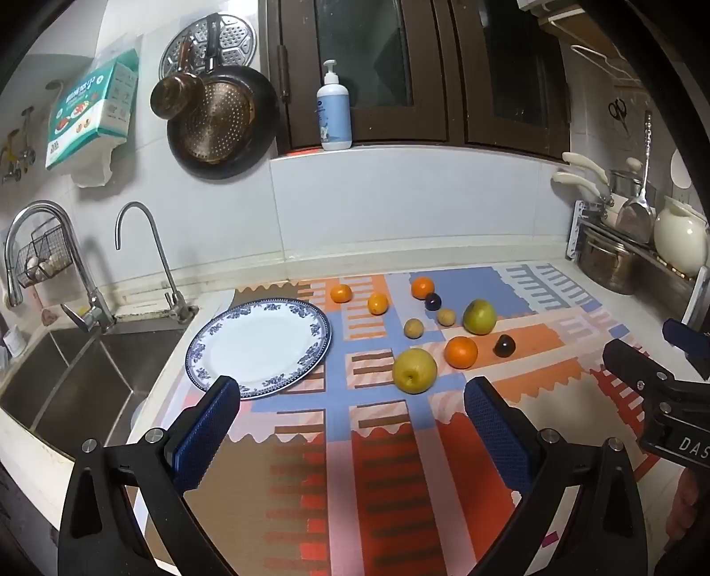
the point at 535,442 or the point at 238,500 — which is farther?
the point at 238,500

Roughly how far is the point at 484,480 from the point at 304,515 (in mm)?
158

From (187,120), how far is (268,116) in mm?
151

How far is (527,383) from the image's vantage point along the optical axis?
0.873 ft

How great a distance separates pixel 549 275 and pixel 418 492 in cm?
52.9

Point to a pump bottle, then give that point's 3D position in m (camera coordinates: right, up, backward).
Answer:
(333, 108), at (-0.033, 0.342, -0.397)

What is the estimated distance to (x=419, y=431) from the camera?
0.240 m

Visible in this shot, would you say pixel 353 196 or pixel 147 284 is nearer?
pixel 353 196

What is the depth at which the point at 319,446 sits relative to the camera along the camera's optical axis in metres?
0.233

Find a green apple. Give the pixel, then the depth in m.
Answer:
[479,316], 0.335 m

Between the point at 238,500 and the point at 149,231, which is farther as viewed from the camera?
the point at 149,231

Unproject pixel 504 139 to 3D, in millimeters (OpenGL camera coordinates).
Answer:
(357, 377, -480)

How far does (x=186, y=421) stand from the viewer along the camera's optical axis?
6.8 centimetres

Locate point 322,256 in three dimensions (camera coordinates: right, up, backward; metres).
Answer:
(-0.058, 0.088, -0.532)

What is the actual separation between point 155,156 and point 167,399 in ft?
1.516

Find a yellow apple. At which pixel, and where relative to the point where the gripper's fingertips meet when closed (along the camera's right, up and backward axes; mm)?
(415,370), offset (64, -36, -135)

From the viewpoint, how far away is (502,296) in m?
0.432

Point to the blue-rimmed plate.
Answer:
(306, 367)

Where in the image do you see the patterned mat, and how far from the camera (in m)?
(386, 465), 0.212 m

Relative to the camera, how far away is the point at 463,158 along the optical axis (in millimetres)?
451

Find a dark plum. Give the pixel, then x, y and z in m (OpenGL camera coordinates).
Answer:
[505, 346], at (0.193, -0.058, -0.302)

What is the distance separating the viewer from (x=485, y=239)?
0.540 m

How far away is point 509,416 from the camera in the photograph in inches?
2.78
